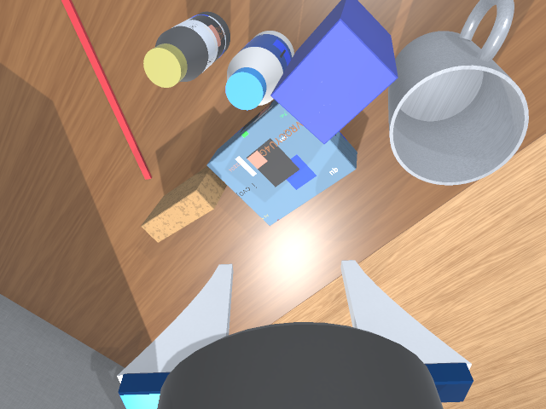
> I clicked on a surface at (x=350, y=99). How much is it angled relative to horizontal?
Approximately 0°.
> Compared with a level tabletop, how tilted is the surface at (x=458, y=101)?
Approximately 0°.
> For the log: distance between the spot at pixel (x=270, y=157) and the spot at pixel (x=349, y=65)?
Approximately 165 mm.
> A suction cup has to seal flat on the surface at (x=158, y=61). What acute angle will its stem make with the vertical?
Approximately 0°.
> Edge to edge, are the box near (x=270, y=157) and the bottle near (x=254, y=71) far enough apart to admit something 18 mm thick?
No.
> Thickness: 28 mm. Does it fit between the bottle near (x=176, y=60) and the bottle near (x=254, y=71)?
No.
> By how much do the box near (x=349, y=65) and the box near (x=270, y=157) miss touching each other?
Approximately 22 mm.
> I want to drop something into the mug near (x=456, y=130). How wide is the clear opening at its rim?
Approximately 85 mm.
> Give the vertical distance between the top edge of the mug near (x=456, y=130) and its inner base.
Approximately 112 mm.
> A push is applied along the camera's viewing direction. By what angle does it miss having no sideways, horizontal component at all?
Approximately 36°.
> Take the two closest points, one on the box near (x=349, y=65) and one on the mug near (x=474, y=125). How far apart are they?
Approximately 14 mm.
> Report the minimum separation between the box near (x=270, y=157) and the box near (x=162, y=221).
Approximately 12 mm.
